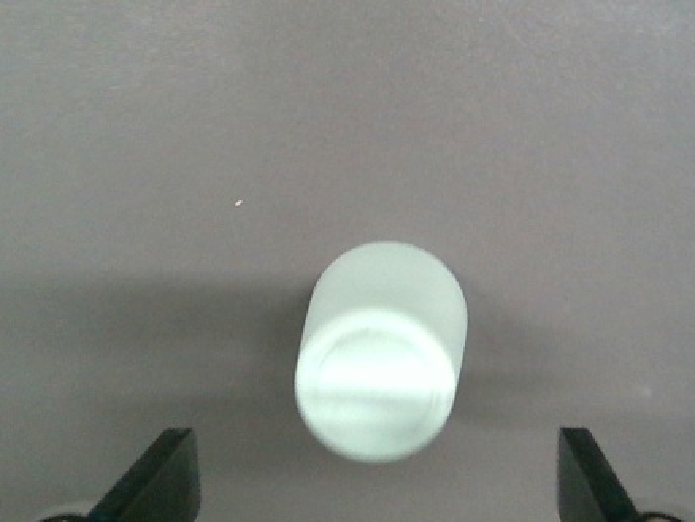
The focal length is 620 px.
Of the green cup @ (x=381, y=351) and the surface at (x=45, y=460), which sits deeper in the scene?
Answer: The surface at (x=45, y=460).
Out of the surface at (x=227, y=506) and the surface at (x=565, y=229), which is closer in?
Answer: The surface at (x=565, y=229).
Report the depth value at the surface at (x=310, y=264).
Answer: About 11.7 inches.
